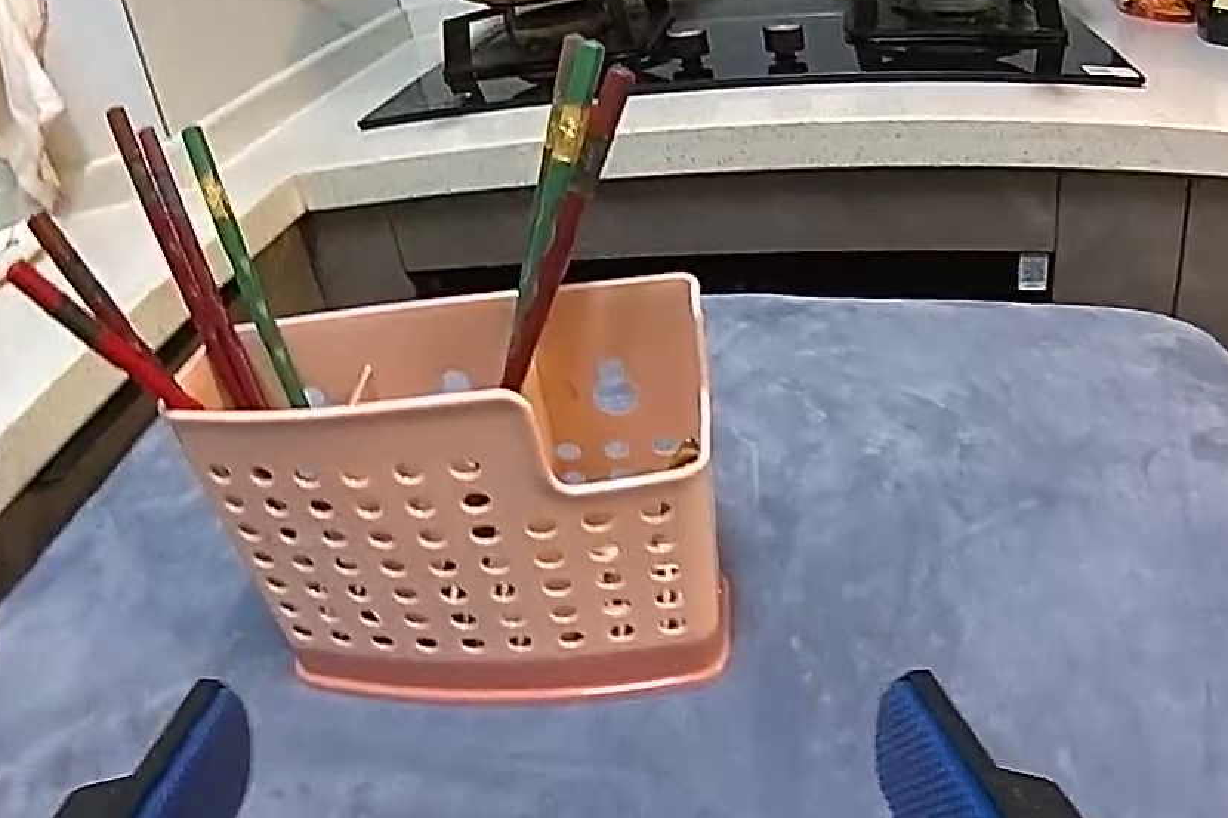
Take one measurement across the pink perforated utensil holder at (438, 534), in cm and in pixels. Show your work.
Real size ≈ 15.8 cm
Edges: (427, 302), (469, 700)
Apparent size = √((469 − 427)² + (700 − 302)²) = 400 px
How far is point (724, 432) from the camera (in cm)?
46.9
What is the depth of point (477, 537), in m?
0.306
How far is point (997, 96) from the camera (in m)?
0.652
